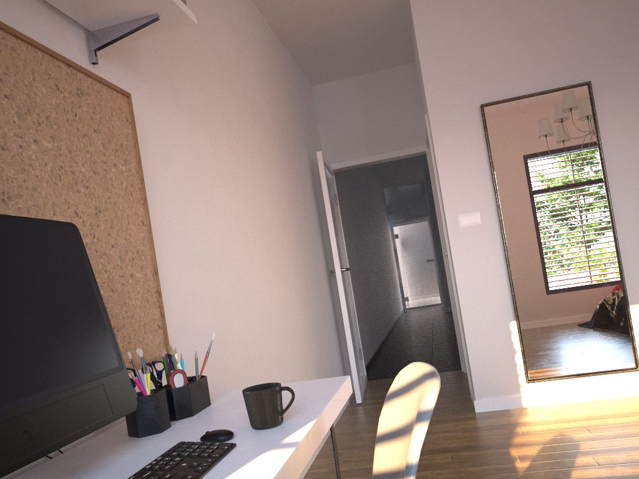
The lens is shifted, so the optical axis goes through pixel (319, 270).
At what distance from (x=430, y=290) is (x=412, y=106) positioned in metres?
8.21

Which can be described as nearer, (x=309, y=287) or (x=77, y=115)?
(x=77, y=115)

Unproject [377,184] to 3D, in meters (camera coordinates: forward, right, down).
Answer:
(11.35, 1.19, -1.76)

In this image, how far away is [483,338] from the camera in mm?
3680

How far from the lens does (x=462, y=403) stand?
3962mm

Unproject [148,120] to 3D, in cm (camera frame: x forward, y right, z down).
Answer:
(192, -59, -52)

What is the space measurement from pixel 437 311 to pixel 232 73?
30.7 feet

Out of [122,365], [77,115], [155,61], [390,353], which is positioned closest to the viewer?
[122,365]

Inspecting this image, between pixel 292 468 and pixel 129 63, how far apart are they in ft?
4.92

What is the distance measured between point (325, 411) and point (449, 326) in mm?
7736

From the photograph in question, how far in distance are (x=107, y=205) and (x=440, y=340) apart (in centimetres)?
625

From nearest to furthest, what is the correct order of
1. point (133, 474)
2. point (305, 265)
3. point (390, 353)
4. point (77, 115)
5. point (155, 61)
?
point (133, 474) → point (77, 115) → point (155, 61) → point (305, 265) → point (390, 353)

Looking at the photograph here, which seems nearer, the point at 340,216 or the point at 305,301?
the point at 305,301

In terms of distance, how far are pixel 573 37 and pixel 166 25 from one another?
2921mm

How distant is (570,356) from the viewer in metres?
3.56

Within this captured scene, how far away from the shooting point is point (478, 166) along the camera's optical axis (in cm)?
367

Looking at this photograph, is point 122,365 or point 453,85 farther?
point 453,85

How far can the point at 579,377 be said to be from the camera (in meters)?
3.54

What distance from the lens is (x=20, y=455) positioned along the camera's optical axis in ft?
2.72

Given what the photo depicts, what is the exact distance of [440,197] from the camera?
4.04 metres

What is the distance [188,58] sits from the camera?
2.38 meters

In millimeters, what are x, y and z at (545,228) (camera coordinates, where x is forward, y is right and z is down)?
(3581, 1466, -268)

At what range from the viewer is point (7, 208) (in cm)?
114
